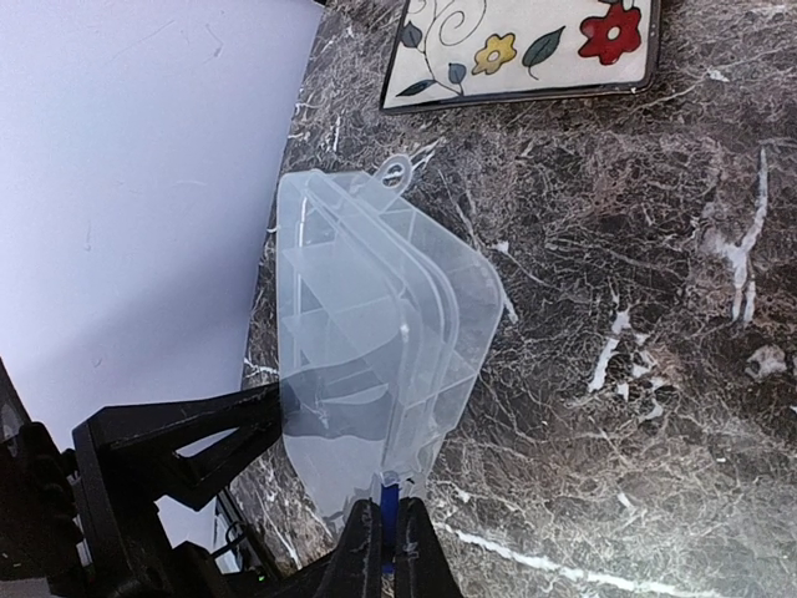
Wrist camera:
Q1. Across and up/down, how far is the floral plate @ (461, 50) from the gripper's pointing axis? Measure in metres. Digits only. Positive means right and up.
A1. 0.048, 0.131

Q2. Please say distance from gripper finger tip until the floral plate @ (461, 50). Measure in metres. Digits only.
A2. 0.273

